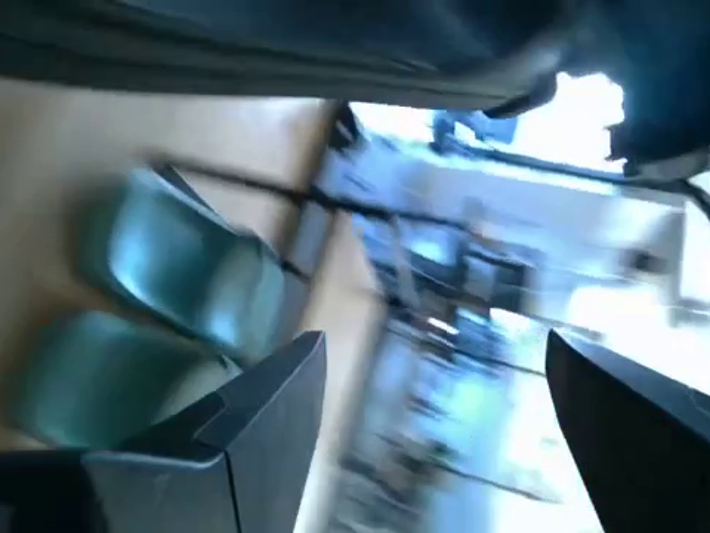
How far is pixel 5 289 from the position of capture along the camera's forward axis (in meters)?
0.269

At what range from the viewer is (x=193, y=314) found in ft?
1.303

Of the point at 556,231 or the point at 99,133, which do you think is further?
the point at 556,231

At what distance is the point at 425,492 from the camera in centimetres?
357.0

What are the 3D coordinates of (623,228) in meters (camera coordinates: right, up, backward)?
(2.211, 0.311, -3.768)

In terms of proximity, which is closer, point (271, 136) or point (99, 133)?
point (99, 133)

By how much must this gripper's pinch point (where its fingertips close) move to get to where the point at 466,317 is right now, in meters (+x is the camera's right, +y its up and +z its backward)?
(0.874, -0.388, -3.655)

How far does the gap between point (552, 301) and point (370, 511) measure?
2.159 metres

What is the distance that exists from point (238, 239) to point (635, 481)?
391 millimetres

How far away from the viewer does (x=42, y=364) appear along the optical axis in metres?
0.281

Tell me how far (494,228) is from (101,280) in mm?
3930

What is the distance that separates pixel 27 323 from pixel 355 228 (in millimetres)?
206

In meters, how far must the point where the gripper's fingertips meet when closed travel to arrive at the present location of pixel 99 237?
0.258

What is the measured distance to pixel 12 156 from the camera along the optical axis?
0.257 m

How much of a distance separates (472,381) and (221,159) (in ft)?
11.732

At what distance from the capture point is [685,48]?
0.218 m

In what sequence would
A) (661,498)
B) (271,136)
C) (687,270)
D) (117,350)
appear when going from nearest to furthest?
(661,498) → (117,350) → (271,136) → (687,270)

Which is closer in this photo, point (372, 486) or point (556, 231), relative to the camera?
point (372, 486)

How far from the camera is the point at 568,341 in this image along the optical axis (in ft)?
0.301

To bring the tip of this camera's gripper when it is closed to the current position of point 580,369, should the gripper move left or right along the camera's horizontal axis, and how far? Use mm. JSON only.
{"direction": "right", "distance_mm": 22}

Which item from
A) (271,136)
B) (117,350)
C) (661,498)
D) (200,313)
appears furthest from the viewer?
(271,136)

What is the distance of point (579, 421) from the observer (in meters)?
0.086

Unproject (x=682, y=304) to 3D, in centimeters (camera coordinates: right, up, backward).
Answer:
(251.8, -29.0, -346.6)

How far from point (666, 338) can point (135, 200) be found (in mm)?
4187

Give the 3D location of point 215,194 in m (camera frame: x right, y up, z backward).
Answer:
(-0.123, 0.064, -0.439)

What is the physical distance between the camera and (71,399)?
293mm

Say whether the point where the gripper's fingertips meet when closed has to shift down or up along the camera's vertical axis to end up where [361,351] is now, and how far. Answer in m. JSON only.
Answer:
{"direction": "down", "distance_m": 0.070}
